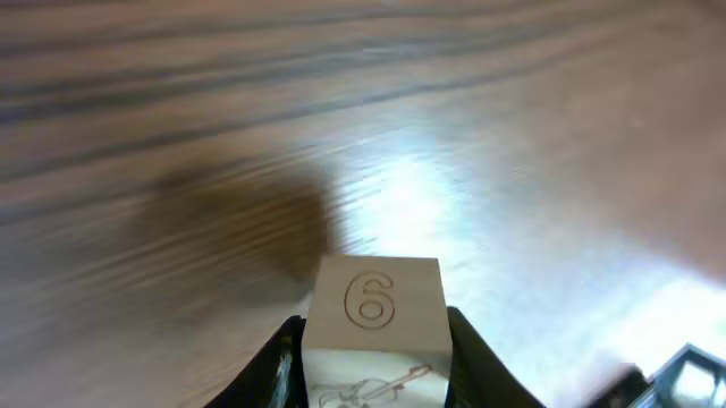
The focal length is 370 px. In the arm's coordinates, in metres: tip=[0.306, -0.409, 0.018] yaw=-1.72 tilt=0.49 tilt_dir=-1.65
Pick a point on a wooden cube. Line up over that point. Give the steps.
Wooden cube: pixel (374, 312)
Where the gripper would land: (321, 282)
Gap right in the picture ≈ -0.004 m
Gap up in the picture ≈ 0.020 m (measured parallel to the ground, though from here the point appears below the landing spot)
Picture right, in the arm's axes = (cos(yaw), sin(yaw)) = (cos(-1.72), sin(-1.72)) = (-0.149, -0.989)
Picture up, in the arm's axes = (-sin(yaw), cos(yaw)) = (0.989, -0.149)
Move = gap right * picture right + gap up * picture up = -0.004 * (-0.149, -0.989) + 0.020 * (0.989, -0.149) = (0.020, 0.001) m
Goal = tip + move = (0.306, -0.409) + (0.020, 0.001) = (0.326, -0.408) m
Distance to move = sqrt(0.020^2 + 0.001^2) = 0.02002 m
Lined up before the move (within 0.02 m)? 0.02002 >= 0.02, so no
